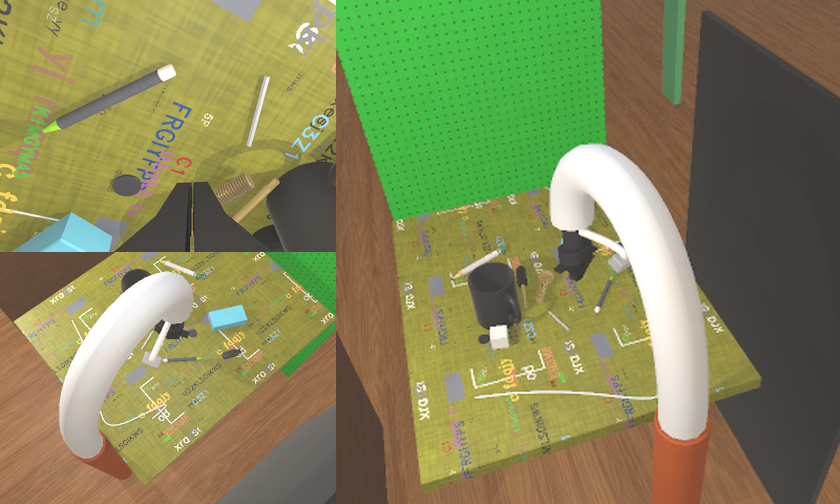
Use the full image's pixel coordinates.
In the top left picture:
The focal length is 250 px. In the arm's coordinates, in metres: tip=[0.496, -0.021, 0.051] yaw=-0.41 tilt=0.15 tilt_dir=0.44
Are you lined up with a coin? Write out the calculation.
Coin: at (126, 185)
Where the gripper would land: (184, 112)
Offset right in the picture ≈ -0.054 m
Offset up in the picture ≈ -0.067 m
Picture right, in the arm's axes = (cos(yaw), sin(yaw)) = (cos(-0.41), sin(-0.41)) = (0.917, -0.399)
Picture up, in the arm's axes = (-sin(yaw), cos(yaw)) = (0.399, 0.917)
Move = offset right × picture right + offset up × picture up = -0.054 × (0.917, -0.399) + (-0.067) × (0.399, 0.917) = (-0.076, -0.040) m
New position = tip + move = (0.496, -0.021) + (-0.076, -0.040) = (0.420, -0.061) m
Length of the move = √((-0.076)² + (-0.040)²) = 0.086 m
Lined up (within 0.02 m)? 0.086 ≥ 0.02, so no
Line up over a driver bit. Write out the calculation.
Driver bit: at (258, 109)
Where the gripper would land: (184, 112)
Offset right in the picture ≈ 0.057 m
Offset up in the picture ≈ -0.001 m
Picture right, in the arm's axes = (cos(yaw), sin(yaw)) = (cos(-0.41), sin(-0.41)) = (0.917, -0.399)
Picture up, in the arm's axes = (-sin(yaw), cos(yaw)) = (0.399, 0.917)
Move = offset right × picture right + offset up × picture up = 0.057 × (0.917, -0.399) + (-0.001) × (0.399, 0.917) = (0.052, -0.024) m
New position = tip + move = (0.496, -0.021) + (0.052, -0.024) = (0.548, -0.045) m
Length of the move = √(0.052² + (-0.024)²) = 0.057 m
Already lined up (within 0.02 m)? 0.057 ≥ 0.02, so no
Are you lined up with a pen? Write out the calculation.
Pen: at (112, 98)
Where the gripper would land: (184, 112)
Offset right in the picture ≈ -0.048 m
Offset up in the picture ≈ 0.021 m
Picture right, in the arm's axes = (cos(yaw), sin(yaw)) = (cos(-0.41), sin(-0.41)) = (0.917, -0.399)
Picture up, in the arm's axes = (-sin(yaw), cos(yaw)) = (0.399, 0.917)
Move = offset right × picture right + offset up × picture up = -0.048 × (0.917, -0.399) + 0.021 × (0.399, 0.917) = (-0.036, 0.038) m
New position = tip + move = (0.496, -0.021) + (-0.036, 0.038) = (0.460, 0.017) m
Length of the move = √((-0.036)² + 0.038²) = 0.052 m
Lined up (within 0.02 m)? 0.052 ≥ 0.02, so no
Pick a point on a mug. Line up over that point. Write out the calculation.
Mug: at (335, 211)
Where the gripper would land: (184, 112)
Offset right in the picture ≈ 0.108 m
Offset up in the picture ≈ -0.068 m
Picture right, in the arm's axes = (cos(yaw), sin(yaw)) = (cos(-0.41), sin(-0.41)) = (0.917, -0.399)
Picture up, in the arm's axes = (-sin(yaw), cos(yaw)) = (0.399, 0.917)
Move = offset right × picture right + offset up × picture up = 0.108 × (0.917, -0.399) + (-0.068) × (0.399, 0.917) = (0.072, -0.105) m
New position = tip + move = (0.496, -0.021) + (0.072, -0.105) = (0.568, -0.126) m
Length of the move = √(0.072² + (-0.105)²) = 0.127 m
Already lined up (within 0.02 m)? 0.127 ≥ 0.02, so no
